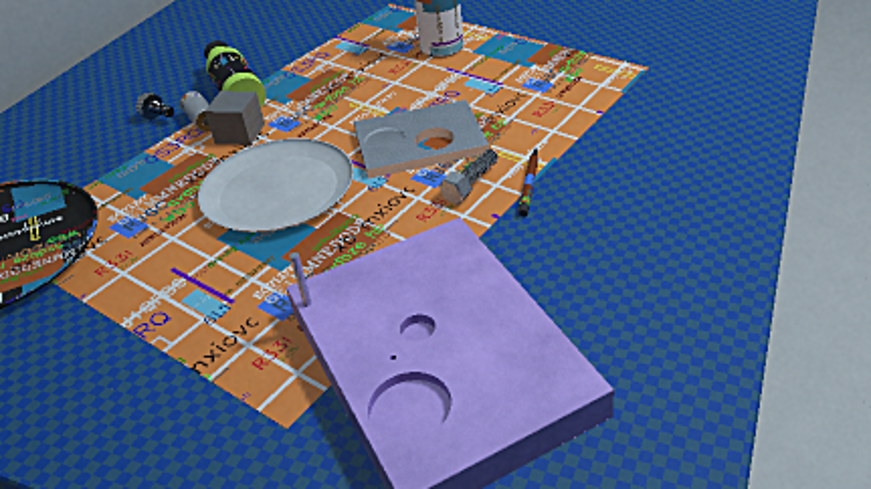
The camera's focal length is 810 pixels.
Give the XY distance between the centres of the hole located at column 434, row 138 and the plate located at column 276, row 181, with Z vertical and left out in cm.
Approximately 16 centimeters
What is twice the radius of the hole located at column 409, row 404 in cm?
Approximately 5 centimeters
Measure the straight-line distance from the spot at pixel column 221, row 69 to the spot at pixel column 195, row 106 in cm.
Approximately 6 centimeters
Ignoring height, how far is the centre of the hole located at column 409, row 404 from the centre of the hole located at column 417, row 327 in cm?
Approximately 7 centimeters
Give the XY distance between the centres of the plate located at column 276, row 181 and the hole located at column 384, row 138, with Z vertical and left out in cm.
Approximately 12 centimeters
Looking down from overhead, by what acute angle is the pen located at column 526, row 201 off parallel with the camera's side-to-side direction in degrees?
Approximately 78 degrees
